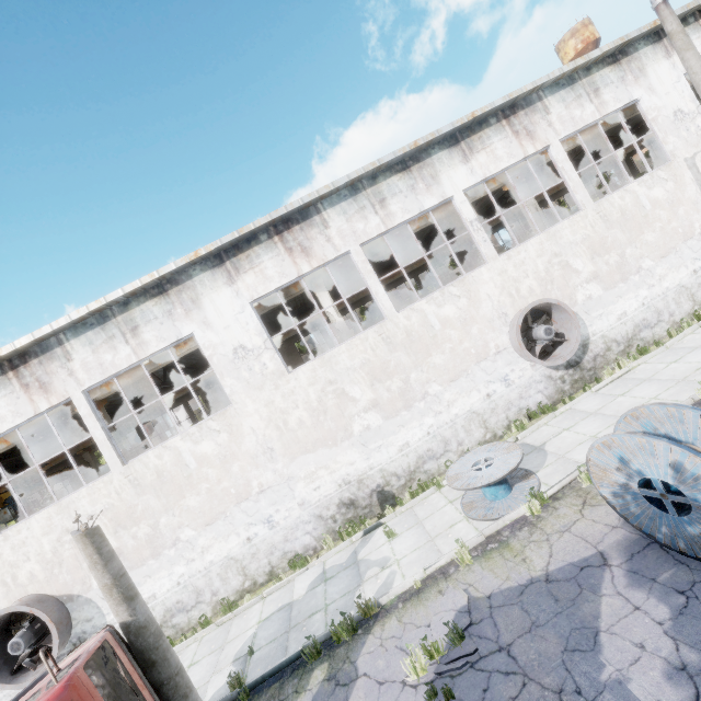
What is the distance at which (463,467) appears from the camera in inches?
369

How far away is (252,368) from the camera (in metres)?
11.2

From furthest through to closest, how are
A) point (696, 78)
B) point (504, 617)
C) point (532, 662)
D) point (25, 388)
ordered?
point (25, 388)
point (696, 78)
point (504, 617)
point (532, 662)

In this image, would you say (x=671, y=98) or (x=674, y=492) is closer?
(x=674, y=492)

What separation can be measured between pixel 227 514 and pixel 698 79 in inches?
655

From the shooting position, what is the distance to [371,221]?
11.8 metres

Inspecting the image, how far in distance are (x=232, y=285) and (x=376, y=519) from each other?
8.77m

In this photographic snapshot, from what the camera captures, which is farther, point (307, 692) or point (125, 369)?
point (125, 369)

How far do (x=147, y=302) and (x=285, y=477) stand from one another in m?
7.00

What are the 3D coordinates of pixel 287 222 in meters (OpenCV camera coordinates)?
(-2.07, -4.19, 11.51)

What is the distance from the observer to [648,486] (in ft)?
17.8

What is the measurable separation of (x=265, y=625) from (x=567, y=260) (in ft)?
47.7

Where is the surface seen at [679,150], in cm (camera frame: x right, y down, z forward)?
(1210, -735, 1288)

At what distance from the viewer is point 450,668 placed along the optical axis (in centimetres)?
538

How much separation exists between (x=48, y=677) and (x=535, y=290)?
574 inches

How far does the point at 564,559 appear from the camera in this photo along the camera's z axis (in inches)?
245

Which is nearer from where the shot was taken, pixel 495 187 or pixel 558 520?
pixel 558 520

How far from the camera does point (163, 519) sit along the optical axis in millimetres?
10742

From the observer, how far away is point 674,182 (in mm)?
12797

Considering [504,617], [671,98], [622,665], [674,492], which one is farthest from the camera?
[671,98]

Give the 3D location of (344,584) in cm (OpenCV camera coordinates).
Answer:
(-15, 591, 886)

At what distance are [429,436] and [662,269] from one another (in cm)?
1036

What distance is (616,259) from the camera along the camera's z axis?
12.5 m
